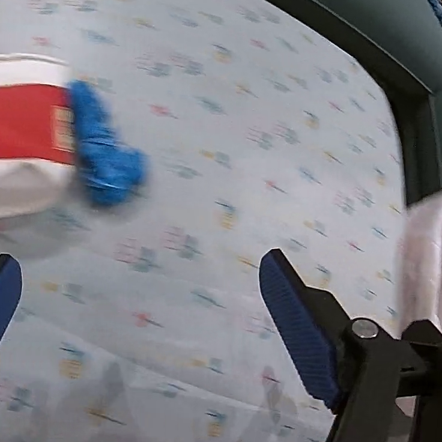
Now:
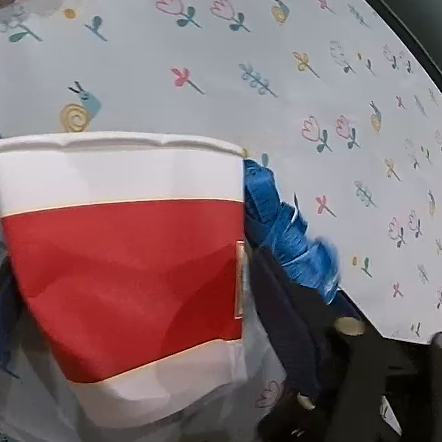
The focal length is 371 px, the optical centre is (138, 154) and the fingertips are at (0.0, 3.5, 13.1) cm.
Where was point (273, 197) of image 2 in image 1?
[87, 102]
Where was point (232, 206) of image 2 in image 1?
[49, 93]
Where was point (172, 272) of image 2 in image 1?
[13, 121]
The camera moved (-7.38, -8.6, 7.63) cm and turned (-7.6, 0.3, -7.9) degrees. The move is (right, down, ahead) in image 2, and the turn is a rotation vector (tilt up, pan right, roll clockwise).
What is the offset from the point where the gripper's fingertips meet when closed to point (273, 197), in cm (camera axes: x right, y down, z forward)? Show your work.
In image 1: (87, 102)
Lens distortion: small
Without the rotation = (87, 102) rotated by (7.6, -0.3, 7.9) degrees = (95, 44)
Shift in x = 95 - 273 = -178 px
Pixels from centre = 95 - 138 = -43 px
Depth = (focal length * move right - pixels from centre * move ahead) / shift = (371 * (-7.38) - (-43) * 7.63) / (-178) = (-2737.98 - (-328.09)) / (-178) = -2409.89 / (-178) = 13.5 cm
Right of the camera ≈ 5.2 cm
Down from the camera ≈ 1.7 cm
Offset = (right, down, depth) - fingertips = (5.2, 1.7, 13.5) - (0.0, 3.5, 13.1) = (5.2, -1.8, 0.4) cm
Would the fingertips close on that exact spot? no
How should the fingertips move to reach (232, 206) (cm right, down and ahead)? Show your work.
In image 1: (49, 93)
Lens distortion: small
Without the rotation = (49, 93) rotated by (7.6, -0.3, 7.9) degrees = (57, 29)
Shift in y = 29 - 206 = -177 px
Pixels from centre = 29 - 154 = -125 px
Depth = (focal length * move down - pixels from centre * move ahead) / shift = (371 * (-8.6) - (-125) * 7.63) / (-177) = (-3190.6 - (-953.75)) / (-177) = -2236.85 / (-177) = 12.6 cm
Right of the camera = (x - centre x) * depth / focal length = (232 - 138) * 12.6 / 371 = 3.2 cm
Down from the camera = (y - centre y) * depth / focal length = (206 - 154) * 12.6 / 371 = 1.8 cm
Offset = (right, down, depth) - fingertips = (3.2, 1.8, 12.6) - (0.0, 3.5, 13.1) = (3.2, -1.7, -0.5) cm
Would the fingertips close on that exact spot? maybe
